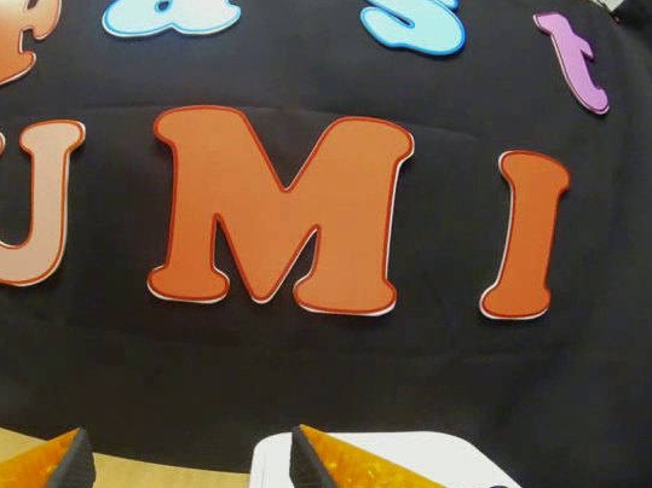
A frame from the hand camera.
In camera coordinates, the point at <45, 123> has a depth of 45.6 cm.
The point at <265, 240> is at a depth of 52.0 cm.
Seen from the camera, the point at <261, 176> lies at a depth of 50.8 cm.
